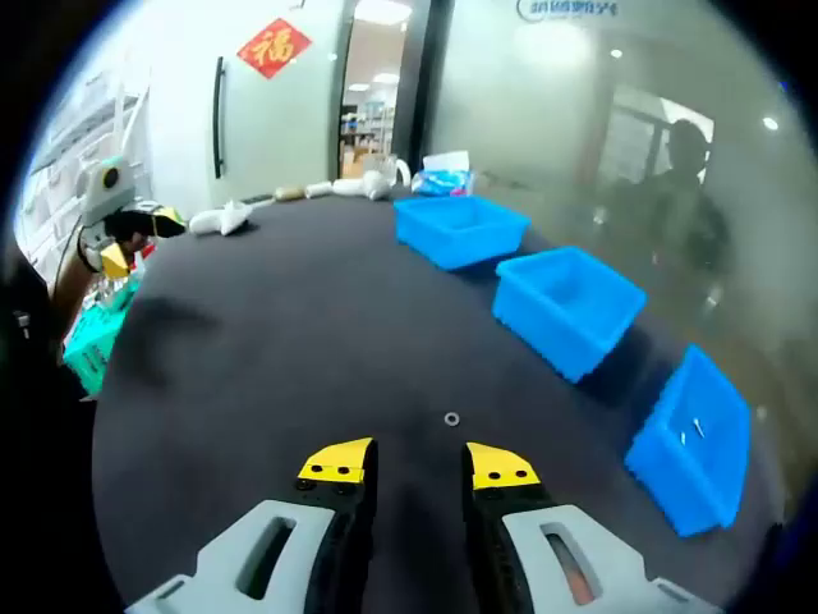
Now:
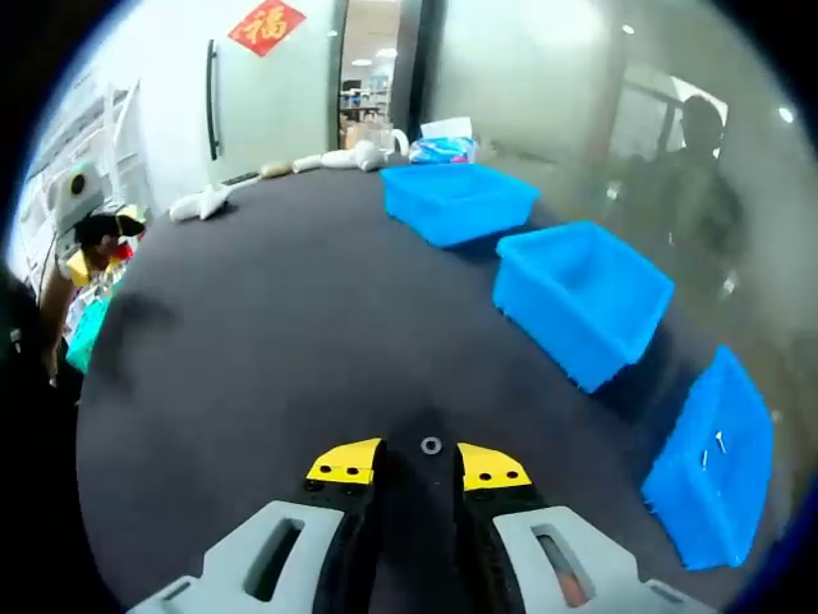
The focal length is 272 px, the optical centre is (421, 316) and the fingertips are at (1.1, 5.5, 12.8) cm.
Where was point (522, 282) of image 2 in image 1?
[517, 296]
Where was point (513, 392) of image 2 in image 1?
[510, 390]
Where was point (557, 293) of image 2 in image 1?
[546, 305]
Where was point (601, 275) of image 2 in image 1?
[583, 290]
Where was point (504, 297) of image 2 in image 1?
[502, 310]
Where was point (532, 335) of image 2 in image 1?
[526, 341]
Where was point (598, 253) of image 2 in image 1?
[580, 272]
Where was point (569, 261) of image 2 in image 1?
[556, 279]
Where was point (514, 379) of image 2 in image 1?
[511, 379]
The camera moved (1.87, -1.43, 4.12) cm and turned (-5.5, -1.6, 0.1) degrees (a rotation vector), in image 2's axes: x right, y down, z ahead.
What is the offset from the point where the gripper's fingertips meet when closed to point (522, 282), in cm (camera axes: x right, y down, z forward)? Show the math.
In image 1: (517, 296)
Lens distortion: too large to triangulate
Estimated depth ≈ 17.5 cm
Right of the camera ≈ 6.8 cm
Down from the camera ≈ -2.3 cm
Offset = (right, down, depth) - fingertips = (6.8, -2.3, 17.5) - (1.1, 5.5, 12.8) = (5.7, -7.8, 4.7) cm
Would the fingertips close on that exact spot? no
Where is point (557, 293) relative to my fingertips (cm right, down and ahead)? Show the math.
In image 1: (546, 305)
Lens distortion: small
Without the rotation = (546, 305) rotated by (5.5, 1.6, -0.1) degrees = (556, 278)
Shift in y = 278 - 293 = -15 px
Pixels from centre = 278 - 316 = -38 px
Depth = (focal length · move down - pixels from centre · move ahead) / shift = (272 · (-1.43) - (-38) · 4.12) / (-15) = (-388.96 - (-156.56)) / (-15) = -232.4 / (-15) = 15.5 cm
Right of the camera ≈ 8.6 cm
Down from the camera ≈ -1.4 cm
Offset = (right, down, depth) - fingertips = (8.6, -1.4, 15.5) - (1.1, 5.5, 12.8) = (7.5, -6.9, 2.7) cm
Would the fingertips close on that exact spot? no
